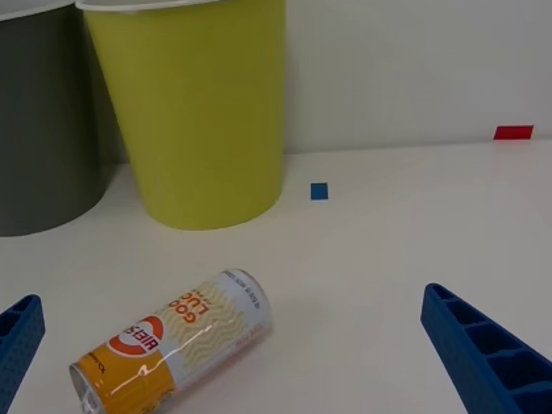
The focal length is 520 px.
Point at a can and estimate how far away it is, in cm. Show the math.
Position in the image: (174, 348)
Endpoints: (83, 411), (263, 291)
Span in the image = sqrt((263 - 83)^2 + (411 - 291)^2) = 216 px
Physical span: about 13.8 cm
Depth = focal length * physical span / span in the image = 520 * 13.8 / 216 = 33.2 cm
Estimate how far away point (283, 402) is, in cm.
33.2
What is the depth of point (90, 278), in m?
0.470
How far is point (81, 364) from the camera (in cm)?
31.2
